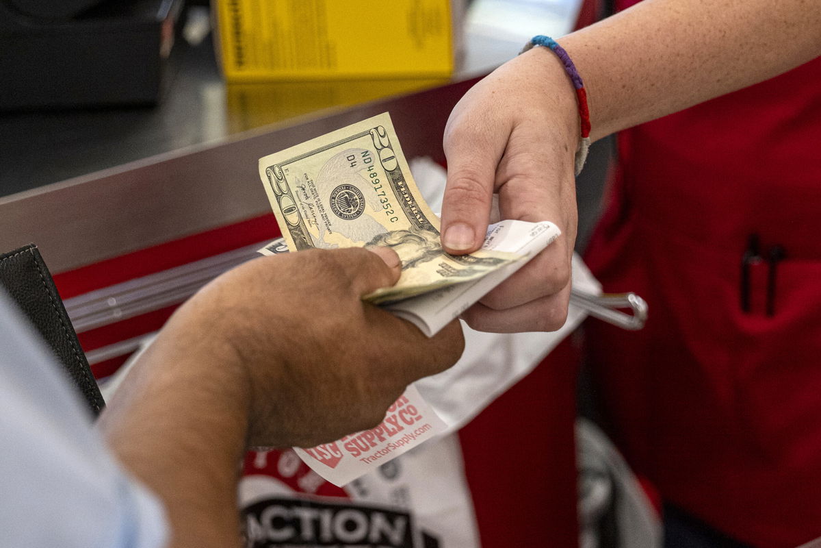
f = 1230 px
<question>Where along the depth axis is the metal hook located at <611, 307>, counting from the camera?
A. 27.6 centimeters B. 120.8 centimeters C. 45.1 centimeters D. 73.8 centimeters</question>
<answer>D</answer>
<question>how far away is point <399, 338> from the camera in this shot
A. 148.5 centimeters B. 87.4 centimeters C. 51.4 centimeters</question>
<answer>C</answer>
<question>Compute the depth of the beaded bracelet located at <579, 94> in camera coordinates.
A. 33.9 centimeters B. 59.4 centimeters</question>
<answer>B</answer>
